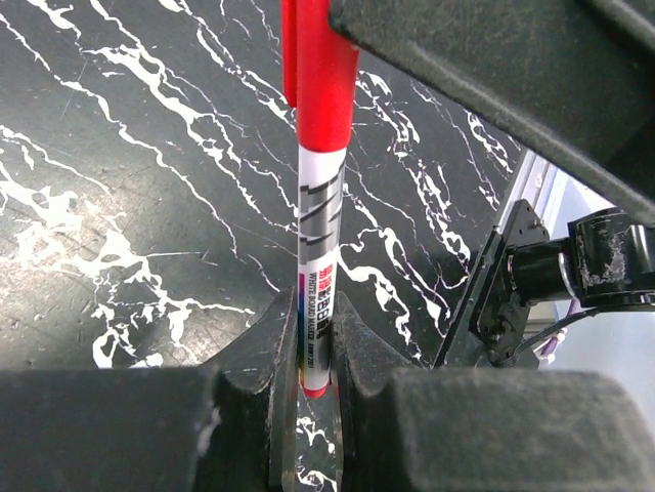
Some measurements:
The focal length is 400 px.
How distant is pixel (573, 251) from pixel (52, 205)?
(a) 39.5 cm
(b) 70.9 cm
(a)
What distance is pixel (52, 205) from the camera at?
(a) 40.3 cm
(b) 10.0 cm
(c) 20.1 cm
(c)
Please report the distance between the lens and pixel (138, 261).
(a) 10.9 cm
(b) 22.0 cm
(b)
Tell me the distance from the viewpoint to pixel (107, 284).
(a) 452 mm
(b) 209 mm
(b)
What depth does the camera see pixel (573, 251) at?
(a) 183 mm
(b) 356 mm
(b)
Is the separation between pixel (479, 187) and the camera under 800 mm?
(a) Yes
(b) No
(a)
